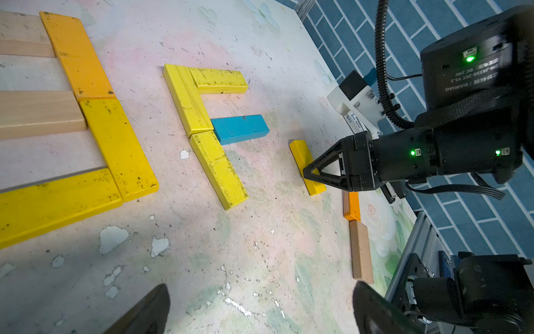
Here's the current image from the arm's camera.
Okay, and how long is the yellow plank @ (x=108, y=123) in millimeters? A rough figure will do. Approximately 91 mm.
